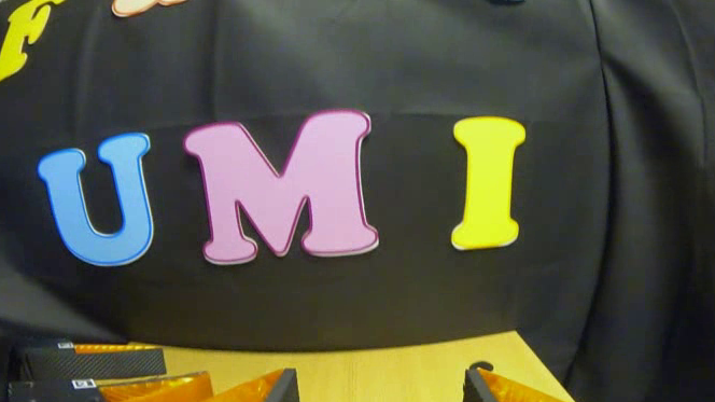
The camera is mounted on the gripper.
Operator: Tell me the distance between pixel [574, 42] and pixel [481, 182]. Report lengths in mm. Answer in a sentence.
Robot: Pixel [481, 182] lies at a distance from pixel [574, 42] of about 507 mm.
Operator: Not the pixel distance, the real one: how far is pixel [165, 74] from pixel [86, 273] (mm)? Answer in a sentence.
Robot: Going straight from pixel [165, 74] to pixel [86, 273] covers 584 mm.
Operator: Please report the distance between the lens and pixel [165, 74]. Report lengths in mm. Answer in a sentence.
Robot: The depth of pixel [165, 74] is 609 mm.
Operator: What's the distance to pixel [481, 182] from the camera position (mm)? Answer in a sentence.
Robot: The camera is separated from pixel [481, 182] by 695 mm.
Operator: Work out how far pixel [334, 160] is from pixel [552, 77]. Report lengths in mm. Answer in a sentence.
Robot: The distance separating pixel [334, 160] and pixel [552, 77] is roughly 558 mm.
